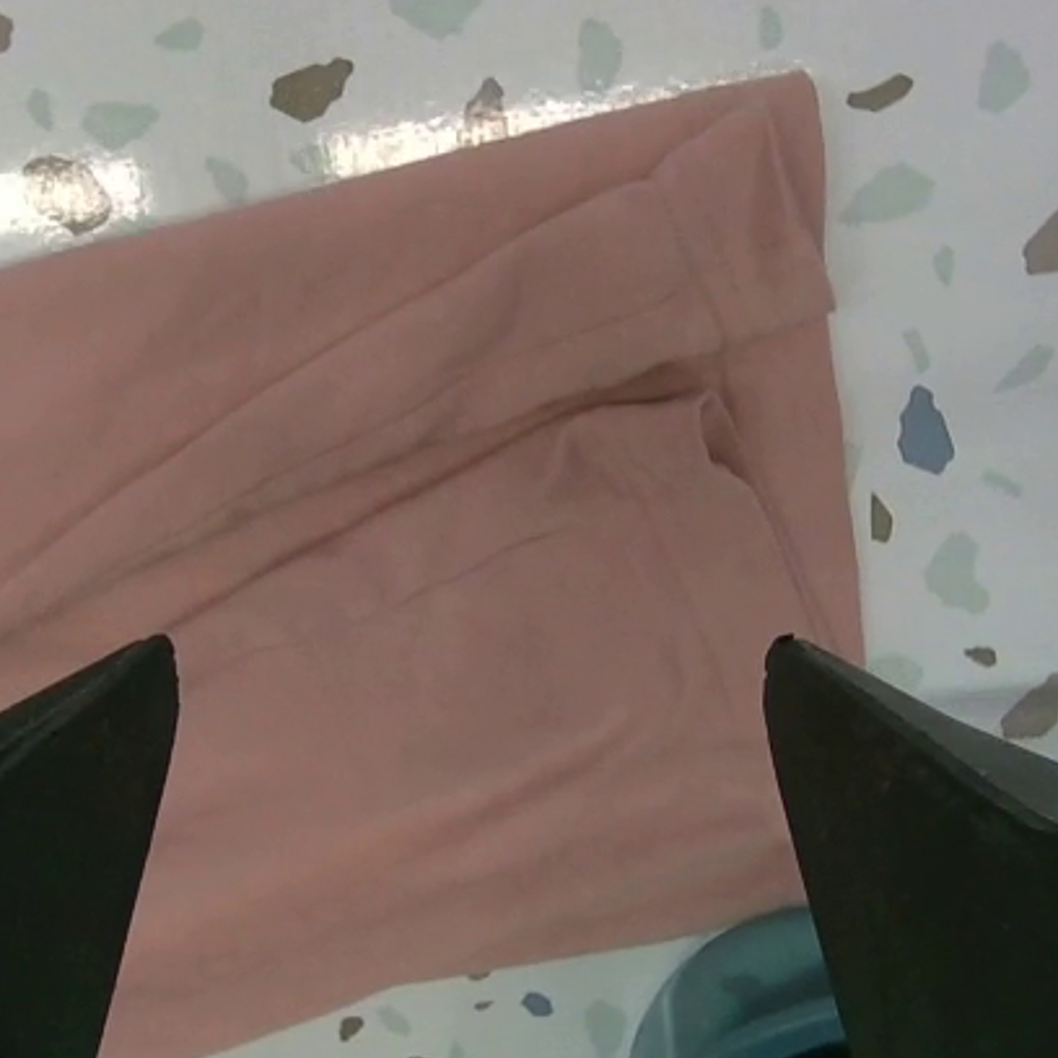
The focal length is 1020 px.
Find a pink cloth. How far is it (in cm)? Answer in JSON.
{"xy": [452, 447], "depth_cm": 24.9}
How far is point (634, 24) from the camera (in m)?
0.22
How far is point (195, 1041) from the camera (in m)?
0.30
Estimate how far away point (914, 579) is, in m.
0.26
